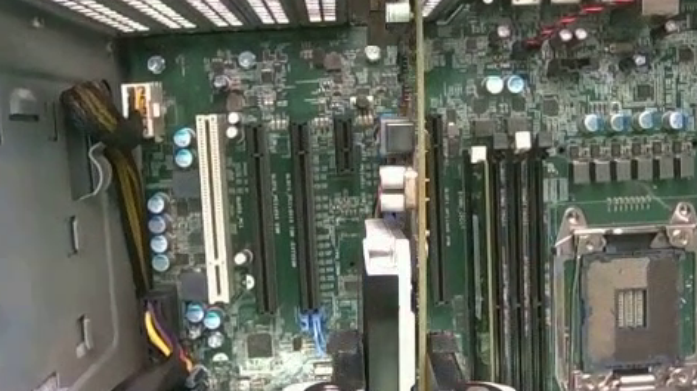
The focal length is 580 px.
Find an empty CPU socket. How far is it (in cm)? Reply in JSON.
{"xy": [635, 304], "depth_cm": 28.6}
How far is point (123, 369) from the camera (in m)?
0.257
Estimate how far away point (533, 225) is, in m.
0.281
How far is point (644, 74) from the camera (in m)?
0.279
